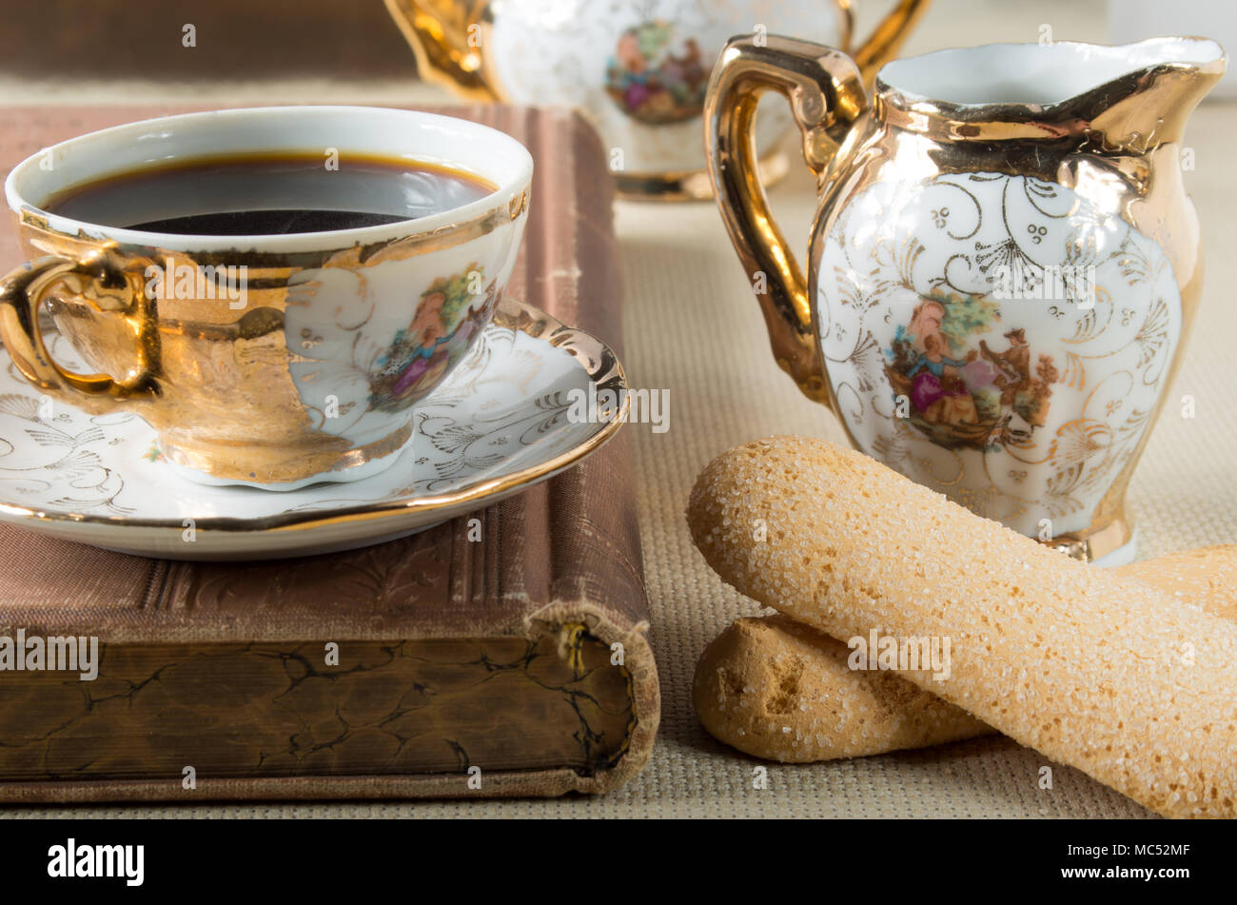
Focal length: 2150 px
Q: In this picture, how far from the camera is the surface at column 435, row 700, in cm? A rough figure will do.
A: The distance between the lens and the surface at column 435, row 700 is 29 cm.
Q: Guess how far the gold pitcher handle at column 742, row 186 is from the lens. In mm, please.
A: The depth of the gold pitcher handle at column 742, row 186 is 364 mm.
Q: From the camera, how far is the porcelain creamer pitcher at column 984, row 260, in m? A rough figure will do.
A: The z-distance from the camera to the porcelain creamer pitcher at column 984, row 260 is 0.32 m.
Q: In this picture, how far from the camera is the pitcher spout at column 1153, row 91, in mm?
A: From the viewpoint of this photo, the pitcher spout at column 1153, row 91 is 320 mm away.
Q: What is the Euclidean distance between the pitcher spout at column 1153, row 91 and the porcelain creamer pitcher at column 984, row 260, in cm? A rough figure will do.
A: The distance from the pitcher spout at column 1153, row 91 to the porcelain creamer pitcher at column 984, row 260 is 3 cm.
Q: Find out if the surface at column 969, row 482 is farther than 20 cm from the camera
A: yep
